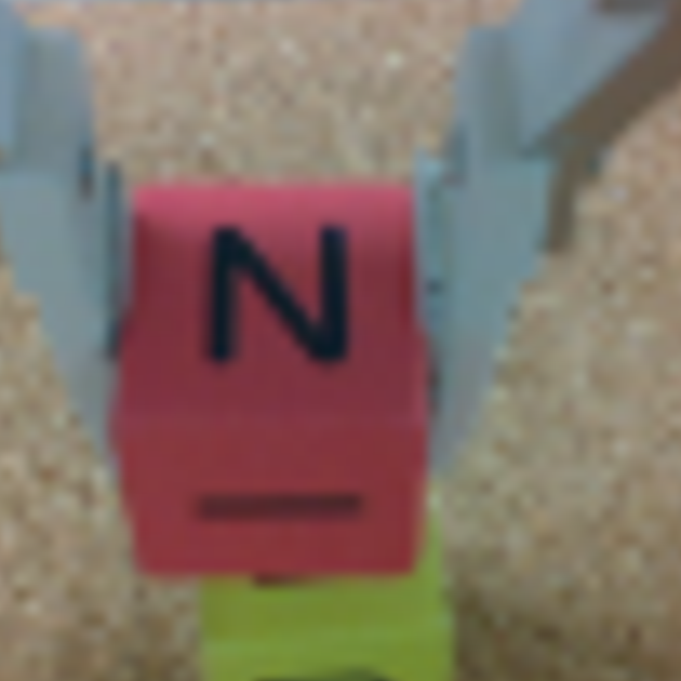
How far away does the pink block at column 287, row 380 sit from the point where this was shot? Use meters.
I'd say 0.166 m.
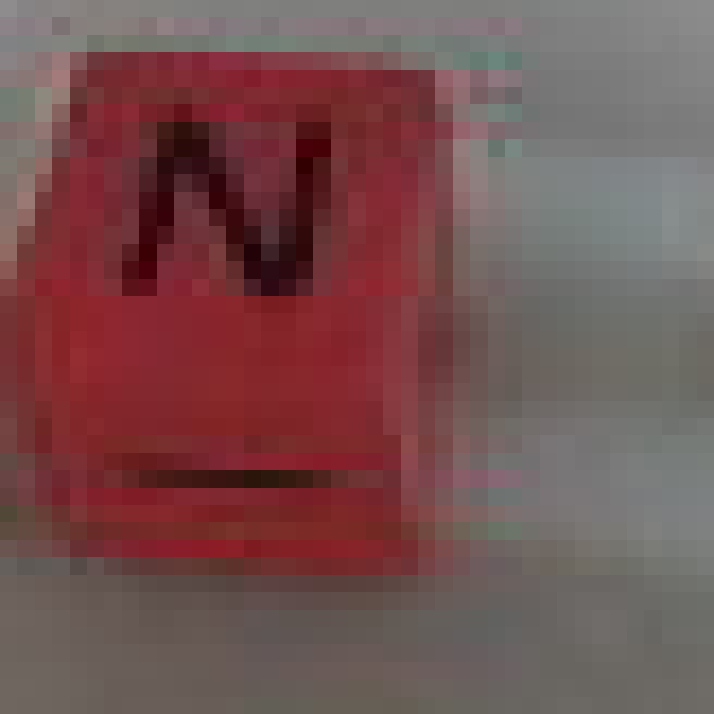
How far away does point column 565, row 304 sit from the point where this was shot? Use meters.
I'd say 0.201 m.
